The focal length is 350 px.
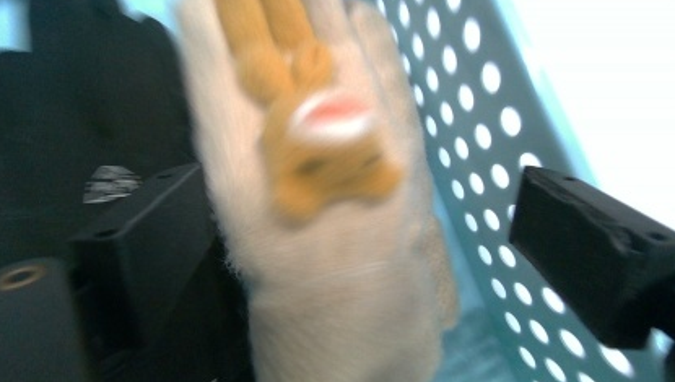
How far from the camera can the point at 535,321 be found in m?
0.132

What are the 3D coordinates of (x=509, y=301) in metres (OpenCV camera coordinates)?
(0.071, 0.045, 0.144)

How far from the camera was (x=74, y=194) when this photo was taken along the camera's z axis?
119mm

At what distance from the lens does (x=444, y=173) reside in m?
0.158

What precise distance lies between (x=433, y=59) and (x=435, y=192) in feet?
0.204

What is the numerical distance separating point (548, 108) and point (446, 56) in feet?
0.148

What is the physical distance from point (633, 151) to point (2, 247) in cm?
28.4

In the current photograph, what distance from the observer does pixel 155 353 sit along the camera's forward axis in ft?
0.396

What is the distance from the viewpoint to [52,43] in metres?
0.133

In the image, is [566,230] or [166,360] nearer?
[566,230]

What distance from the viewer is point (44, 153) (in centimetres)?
12.0

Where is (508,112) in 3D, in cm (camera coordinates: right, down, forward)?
(5.4, -2.5, 11.1)

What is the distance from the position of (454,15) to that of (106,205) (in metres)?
0.135

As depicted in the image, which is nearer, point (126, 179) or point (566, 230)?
point (566, 230)

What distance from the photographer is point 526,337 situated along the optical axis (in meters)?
0.142

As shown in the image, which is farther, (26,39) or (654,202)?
(654,202)

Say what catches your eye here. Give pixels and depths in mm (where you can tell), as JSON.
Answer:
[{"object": "blurred plush toy", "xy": [335, 264]}, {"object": "basket wall", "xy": [482, 148], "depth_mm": 128}]

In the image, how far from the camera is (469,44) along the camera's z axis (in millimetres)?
117
